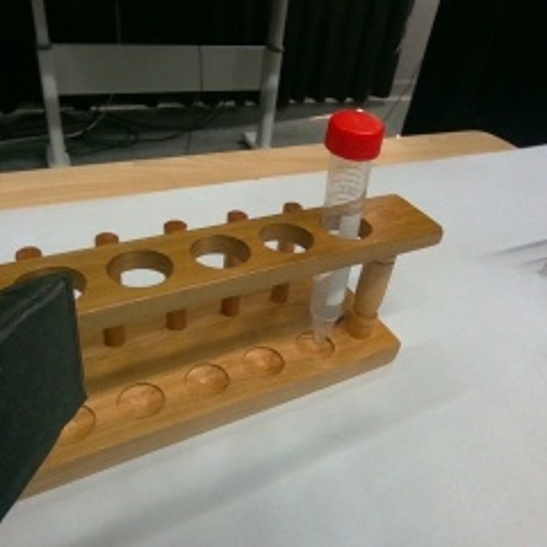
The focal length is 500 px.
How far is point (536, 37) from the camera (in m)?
1.202
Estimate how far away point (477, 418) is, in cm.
24.9
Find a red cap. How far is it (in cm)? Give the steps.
Pixel: (356, 128)
Edges: (328, 128), (381, 141)
Apparent span = sqrt((381 - 328)^2 + (141 - 128)^2) = 55 px
True span: about 2.0 cm
Depth = focal length * true span / apparent span = 500 * 2.0 / 55 = 18.2 cm
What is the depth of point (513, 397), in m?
0.264
